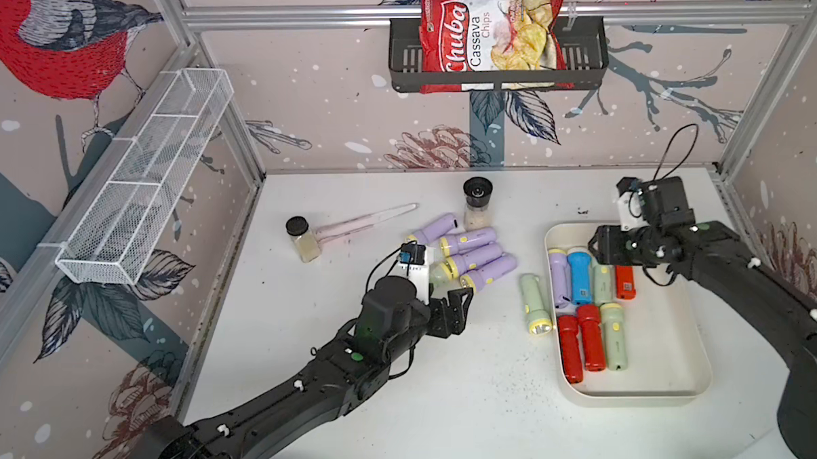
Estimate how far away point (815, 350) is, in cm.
45.6
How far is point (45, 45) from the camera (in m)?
0.672
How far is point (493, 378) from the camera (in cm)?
89.7
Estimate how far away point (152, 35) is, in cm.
90.2
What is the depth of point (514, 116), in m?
1.179
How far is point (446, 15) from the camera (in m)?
0.873
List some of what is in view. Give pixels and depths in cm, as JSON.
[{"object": "red flashlight upright", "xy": [568, 327], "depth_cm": 91.8}, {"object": "green flashlight near tray", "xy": [536, 302], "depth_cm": 96.5}, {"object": "red flashlight", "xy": [590, 314], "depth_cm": 94.4}, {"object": "small glass spice bottle", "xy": [297, 227], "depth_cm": 99.7}, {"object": "red cassava chips bag", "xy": [460, 30], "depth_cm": 88.6}, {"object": "black-top pepper grinder", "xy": [477, 190], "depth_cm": 103.8}]
